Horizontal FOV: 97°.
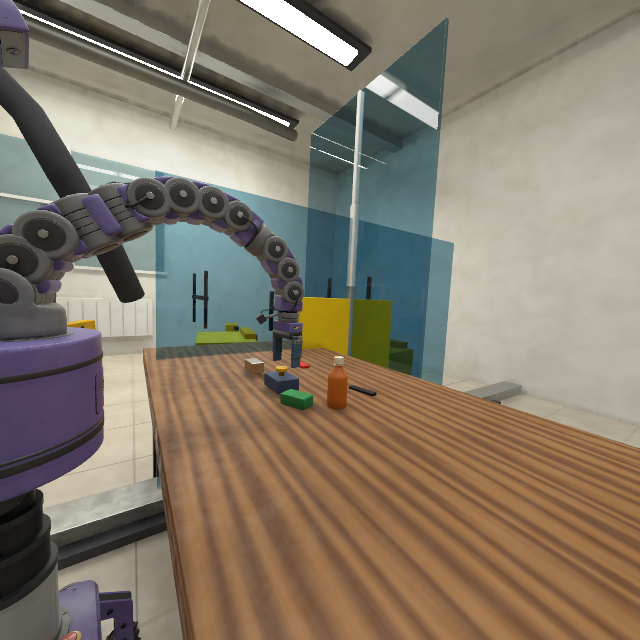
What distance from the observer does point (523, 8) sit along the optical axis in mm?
2974

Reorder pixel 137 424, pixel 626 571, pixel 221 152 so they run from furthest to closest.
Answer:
pixel 221 152, pixel 137 424, pixel 626 571

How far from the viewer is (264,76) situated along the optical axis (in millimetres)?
3904

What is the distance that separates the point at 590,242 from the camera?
324.9cm

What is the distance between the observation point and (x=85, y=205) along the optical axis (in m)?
0.58

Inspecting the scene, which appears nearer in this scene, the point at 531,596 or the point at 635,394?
the point at 531,596

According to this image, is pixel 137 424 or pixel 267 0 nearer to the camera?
pixel 137 424

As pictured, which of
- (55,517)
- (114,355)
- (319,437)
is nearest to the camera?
(319,437)

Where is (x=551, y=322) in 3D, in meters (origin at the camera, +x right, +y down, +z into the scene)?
(2.920, 0.032, 3.560)

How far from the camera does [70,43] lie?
2.99 m

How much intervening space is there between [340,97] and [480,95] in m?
2.11

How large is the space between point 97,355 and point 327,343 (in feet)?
5.09

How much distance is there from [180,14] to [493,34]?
3602mm

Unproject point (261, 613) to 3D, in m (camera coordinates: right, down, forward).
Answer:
(-0.069, 0.346, 0.333)

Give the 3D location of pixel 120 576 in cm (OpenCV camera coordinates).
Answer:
(-84.1, 108.1, 119.0)

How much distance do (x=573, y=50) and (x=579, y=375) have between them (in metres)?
3.86

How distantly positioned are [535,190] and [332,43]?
3.10 meters

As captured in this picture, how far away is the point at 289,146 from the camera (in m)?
5.96

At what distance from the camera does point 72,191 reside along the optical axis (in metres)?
2.52

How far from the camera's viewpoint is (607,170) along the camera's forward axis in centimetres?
312.7

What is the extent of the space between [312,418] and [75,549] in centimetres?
133.3

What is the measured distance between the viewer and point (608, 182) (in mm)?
3121

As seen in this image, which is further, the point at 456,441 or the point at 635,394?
the point at 635,394
